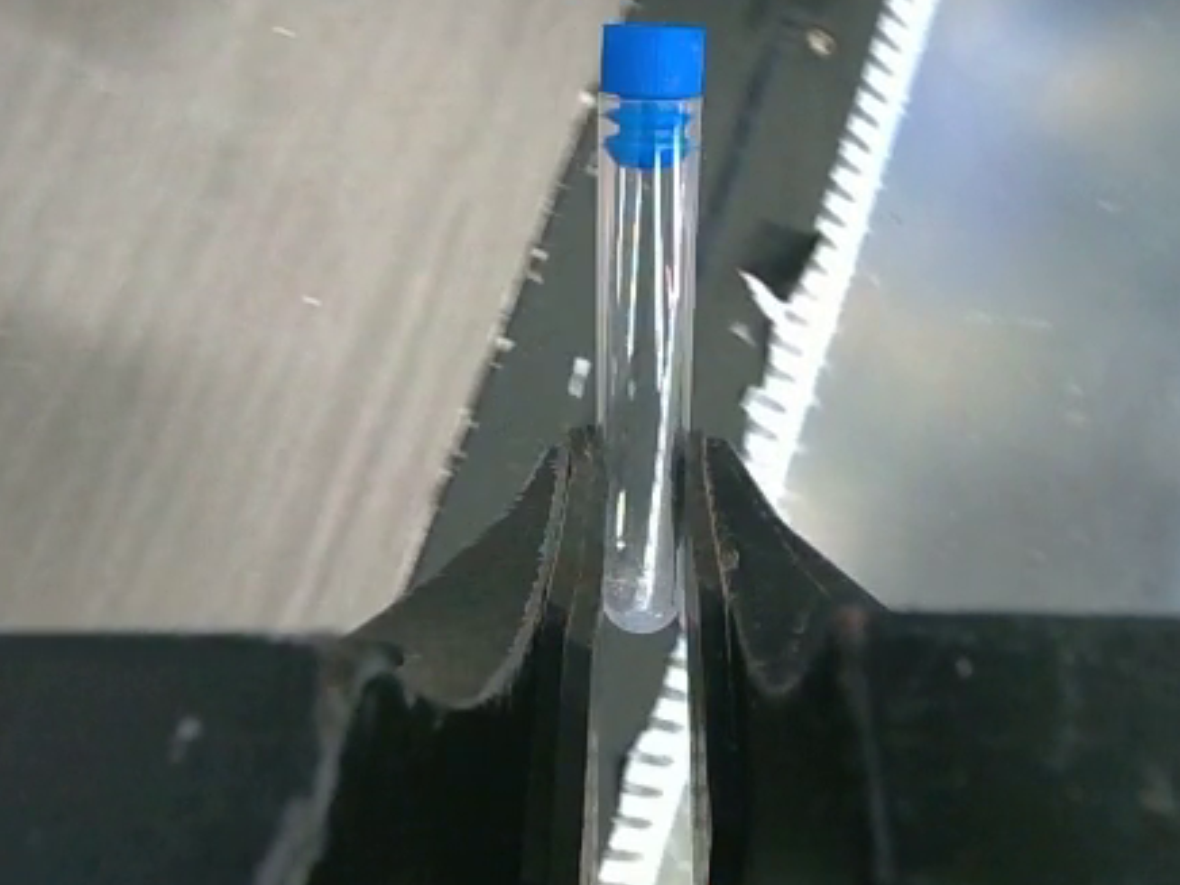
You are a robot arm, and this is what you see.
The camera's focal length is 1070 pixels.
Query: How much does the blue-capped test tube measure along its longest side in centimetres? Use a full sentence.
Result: At full length, the blue-capped test tube measures close to 7.8 cm.
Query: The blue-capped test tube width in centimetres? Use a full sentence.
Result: To grasp the blue-capped test tube, the gripper must open about 1.2 cm.
